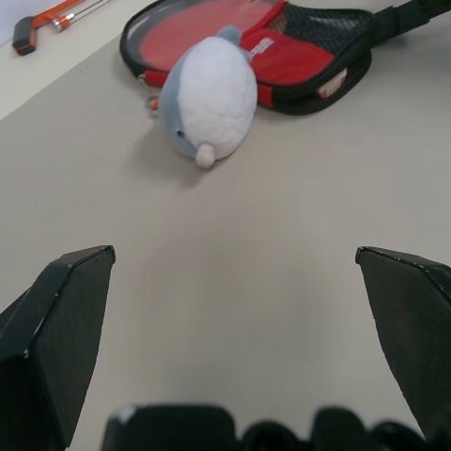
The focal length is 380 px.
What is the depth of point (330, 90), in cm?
27.9
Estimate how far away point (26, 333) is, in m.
0.061
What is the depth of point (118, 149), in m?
0.309
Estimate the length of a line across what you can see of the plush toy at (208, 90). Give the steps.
Real size ~ 6.7 cm
Endpoints: (177, 62), (249, 127)
Apparent size = sqrt((249 - 177)**2 + (127 - 62)**2) = 97 px
